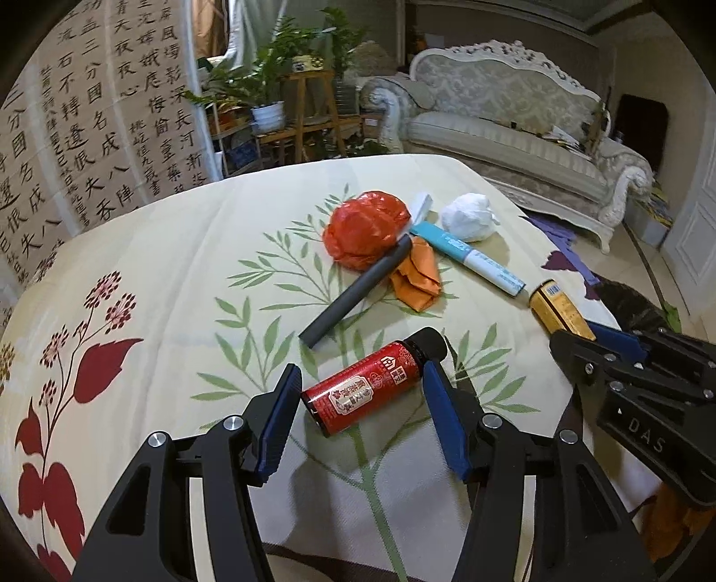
**Question:** From the camera, how far is the surface at (475, 103)?
**Answer:** I'd say 149.5 cm.

**Question:** What's the camera's distance to the surface at (427, 278)?
**Answer:** 16.8 cm, roughly.

**Question:** How far is the surface at (282, 74) from where the picture was taken?
**Answer:** The depth is 90.6 cm.

**Question:** Give the depth of the surface at (486, 338) relative to the camera.
**Answer:** Close to 14.8 cm.

